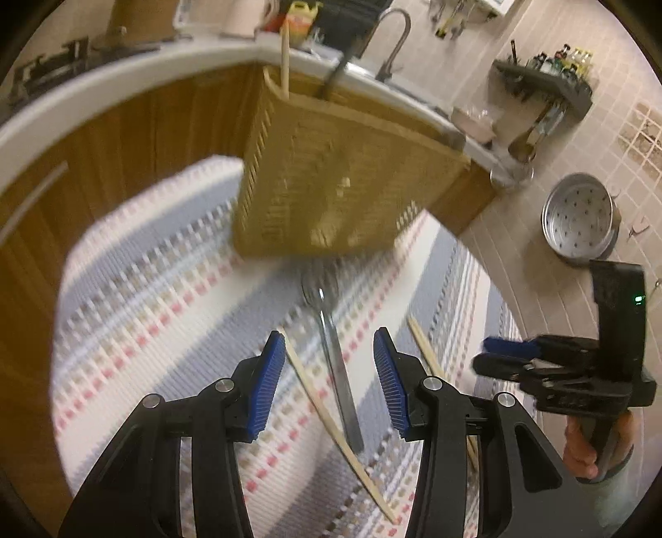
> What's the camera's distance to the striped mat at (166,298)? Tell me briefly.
Depth: 17 cm.
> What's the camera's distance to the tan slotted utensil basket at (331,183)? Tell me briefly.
Depth: 17 cm.
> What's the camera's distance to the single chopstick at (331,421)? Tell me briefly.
Depth: 17 cm.
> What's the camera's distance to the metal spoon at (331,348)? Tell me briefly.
Depth: 20 cm.
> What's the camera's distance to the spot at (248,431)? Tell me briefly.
Depth: 6 cm.
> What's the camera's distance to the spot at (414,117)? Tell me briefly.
Depth: 21 cm.
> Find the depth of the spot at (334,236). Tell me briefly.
Close to 23 cm.
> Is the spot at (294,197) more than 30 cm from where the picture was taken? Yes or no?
No
